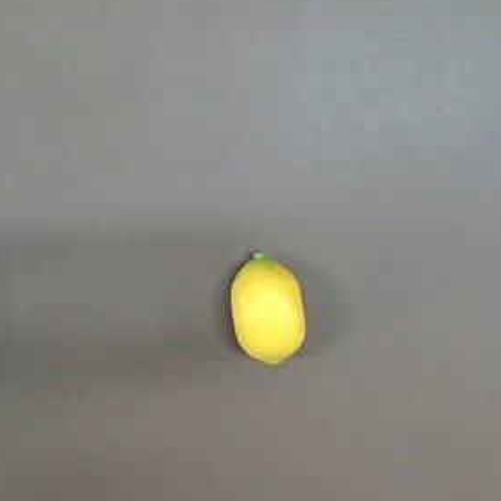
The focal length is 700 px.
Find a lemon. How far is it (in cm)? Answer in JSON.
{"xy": [268, 315], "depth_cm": 54.8}
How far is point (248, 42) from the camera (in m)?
0.57
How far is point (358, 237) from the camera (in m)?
0.60
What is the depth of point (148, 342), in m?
0.62
